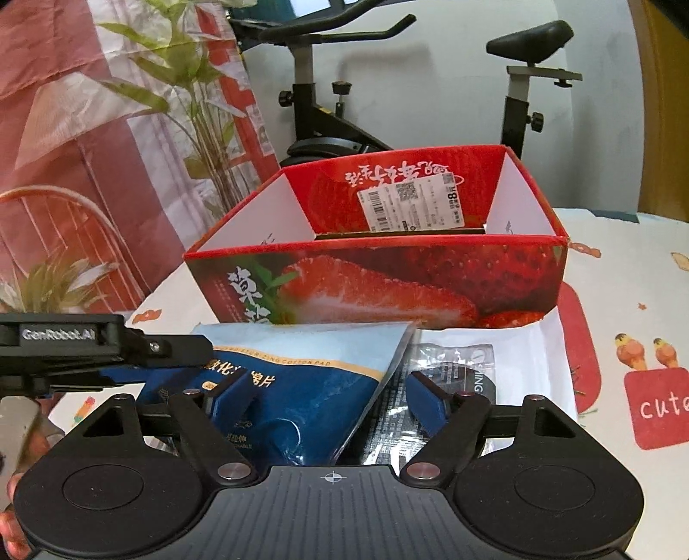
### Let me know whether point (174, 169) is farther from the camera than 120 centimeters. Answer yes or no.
No

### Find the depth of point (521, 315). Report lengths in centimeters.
19.6 centimeters

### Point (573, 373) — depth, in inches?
8.3 inches

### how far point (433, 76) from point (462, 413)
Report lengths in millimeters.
1119 millimeters

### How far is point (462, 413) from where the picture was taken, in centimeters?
7.9 centimeters

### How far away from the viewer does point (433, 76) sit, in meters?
0.829 meters

